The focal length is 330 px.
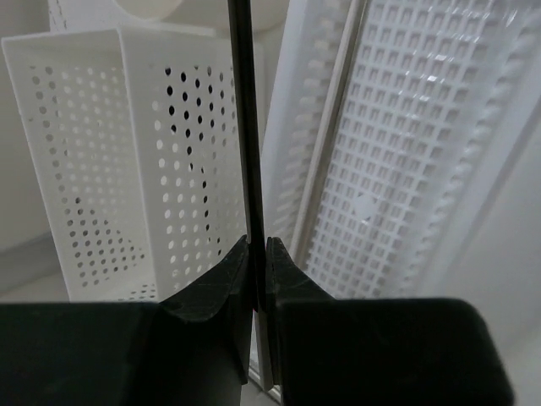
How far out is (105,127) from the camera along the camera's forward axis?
255 millimetres

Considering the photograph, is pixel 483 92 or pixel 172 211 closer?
pixel 483 92

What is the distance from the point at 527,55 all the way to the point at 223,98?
146 mm

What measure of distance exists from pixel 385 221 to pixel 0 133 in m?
0.433

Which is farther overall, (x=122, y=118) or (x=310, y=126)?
(x=122, y=118)

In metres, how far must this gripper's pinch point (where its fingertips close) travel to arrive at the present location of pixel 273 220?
0.058

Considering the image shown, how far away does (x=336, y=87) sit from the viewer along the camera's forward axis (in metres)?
0.184

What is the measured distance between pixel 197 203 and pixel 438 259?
140 mm

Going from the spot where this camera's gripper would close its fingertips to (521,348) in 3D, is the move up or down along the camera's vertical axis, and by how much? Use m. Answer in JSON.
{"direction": "down", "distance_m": 0.060}

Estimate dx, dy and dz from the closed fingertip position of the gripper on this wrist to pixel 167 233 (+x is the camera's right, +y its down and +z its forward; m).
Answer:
(-0.051, -0.002, 0.029)

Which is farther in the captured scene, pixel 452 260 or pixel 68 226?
pixel 68 226

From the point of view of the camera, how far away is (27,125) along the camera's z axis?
0.700ft

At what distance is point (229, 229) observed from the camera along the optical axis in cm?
22.1

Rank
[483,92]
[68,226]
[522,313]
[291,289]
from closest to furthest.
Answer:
[291,289] < [483,92] < [522,313] < [68,226]

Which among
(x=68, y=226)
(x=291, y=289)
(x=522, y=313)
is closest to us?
(x=291, y=289)

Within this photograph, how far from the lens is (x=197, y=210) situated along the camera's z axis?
193 millimetres

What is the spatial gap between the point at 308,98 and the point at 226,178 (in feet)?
0.229

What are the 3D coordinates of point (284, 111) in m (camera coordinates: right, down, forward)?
(0.006, -0.050, 0.171)

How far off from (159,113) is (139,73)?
2.0cm

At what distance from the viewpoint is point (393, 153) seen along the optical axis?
181 millimetres

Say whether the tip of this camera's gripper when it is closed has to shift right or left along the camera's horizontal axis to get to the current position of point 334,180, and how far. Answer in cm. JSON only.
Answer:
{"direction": "right", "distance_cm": 4.4}

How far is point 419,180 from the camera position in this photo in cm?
17.7

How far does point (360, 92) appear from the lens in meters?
0.180

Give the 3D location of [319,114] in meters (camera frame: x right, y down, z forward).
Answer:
(0.027, -0.054, 0.193)

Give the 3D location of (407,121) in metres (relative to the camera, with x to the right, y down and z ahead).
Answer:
(0.070, -0.045, 0.171)

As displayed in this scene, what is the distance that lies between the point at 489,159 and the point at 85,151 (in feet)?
0.856

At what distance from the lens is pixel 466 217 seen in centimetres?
17.0
